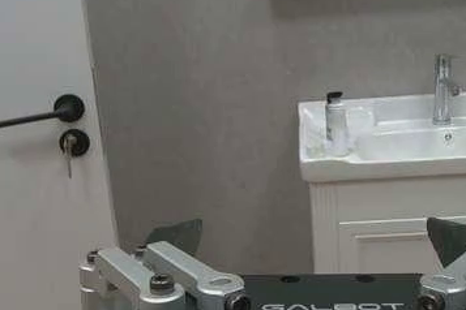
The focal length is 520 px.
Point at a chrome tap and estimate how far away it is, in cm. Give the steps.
Position in the image: (448, 89)
Endpoints: (445, 124), (448, 55)
Size in the image = √((448 - 445)² + (124 - 55)²) = 69 px
Real size ≈ 18.8 cm
Distance = focal length · real size / size in the image = 520 · 18.8 / 69 = 141.7 cm
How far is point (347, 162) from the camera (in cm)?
102.4
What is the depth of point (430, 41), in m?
1.410
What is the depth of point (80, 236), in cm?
101.4
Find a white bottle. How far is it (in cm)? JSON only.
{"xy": [334, 108], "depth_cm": 113.1}
